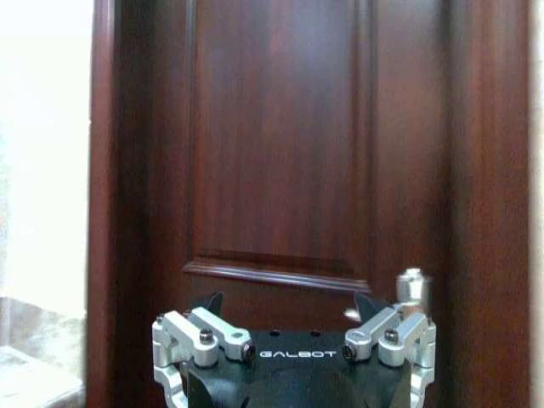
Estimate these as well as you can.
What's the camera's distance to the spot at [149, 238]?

710 mm

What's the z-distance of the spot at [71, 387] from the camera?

630 mm

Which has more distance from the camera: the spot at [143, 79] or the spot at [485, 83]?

The spot at [143, 79]

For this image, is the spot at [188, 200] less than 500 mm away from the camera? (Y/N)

N

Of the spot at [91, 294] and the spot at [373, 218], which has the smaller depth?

The spot at [373, 218]

